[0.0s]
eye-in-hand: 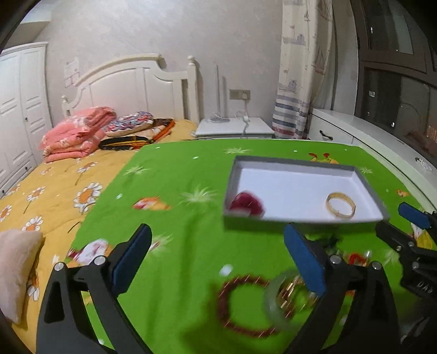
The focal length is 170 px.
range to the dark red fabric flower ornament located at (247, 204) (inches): 9.3
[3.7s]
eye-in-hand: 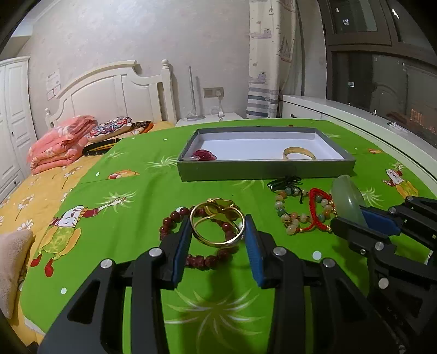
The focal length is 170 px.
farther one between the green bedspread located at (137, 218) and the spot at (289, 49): spot at (289, 49)
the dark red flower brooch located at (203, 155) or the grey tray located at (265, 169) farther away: dark red flower brooch
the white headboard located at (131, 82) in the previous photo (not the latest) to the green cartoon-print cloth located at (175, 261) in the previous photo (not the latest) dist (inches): 59.9
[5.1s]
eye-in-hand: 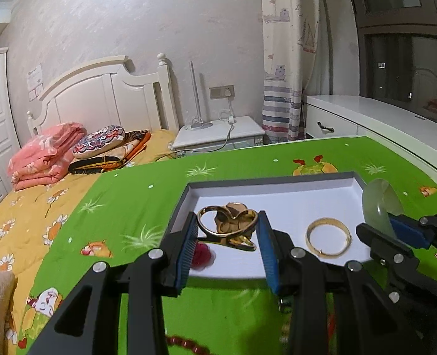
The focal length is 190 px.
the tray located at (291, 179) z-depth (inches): 11.7
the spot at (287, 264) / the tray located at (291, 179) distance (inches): 9.4
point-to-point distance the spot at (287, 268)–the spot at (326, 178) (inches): 10.3
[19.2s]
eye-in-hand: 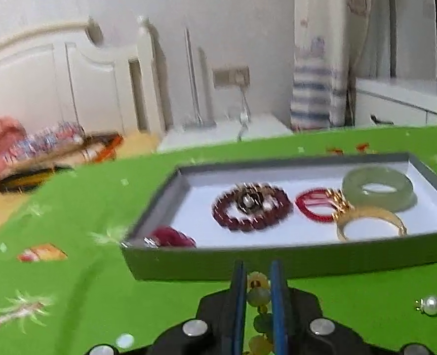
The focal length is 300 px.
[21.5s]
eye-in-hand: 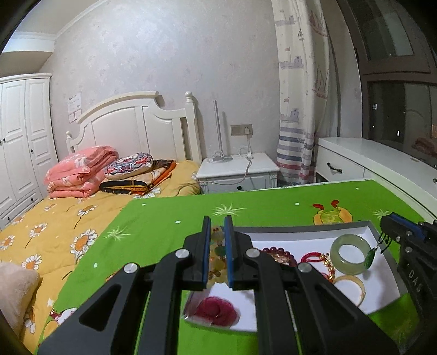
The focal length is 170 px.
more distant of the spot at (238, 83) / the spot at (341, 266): spot at (238, 83)
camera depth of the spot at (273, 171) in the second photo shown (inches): 9.2
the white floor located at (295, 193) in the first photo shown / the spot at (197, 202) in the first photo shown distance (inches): 7.0
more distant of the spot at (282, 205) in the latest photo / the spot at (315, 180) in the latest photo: spot at (315, 180) in the latest photo
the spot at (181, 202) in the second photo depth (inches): 8.4
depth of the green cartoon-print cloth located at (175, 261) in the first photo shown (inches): 7.4
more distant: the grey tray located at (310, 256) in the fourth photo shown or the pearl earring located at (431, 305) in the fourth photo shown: grey tray
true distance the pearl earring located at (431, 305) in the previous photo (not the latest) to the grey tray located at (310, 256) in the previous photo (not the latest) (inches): 3.6
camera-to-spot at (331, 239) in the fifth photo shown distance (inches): 9.1
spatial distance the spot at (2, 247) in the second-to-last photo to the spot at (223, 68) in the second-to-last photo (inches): 50.7
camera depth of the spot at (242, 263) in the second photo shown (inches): 5.4
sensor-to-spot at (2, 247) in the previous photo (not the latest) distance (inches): 12.1
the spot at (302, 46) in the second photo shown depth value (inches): 29.5
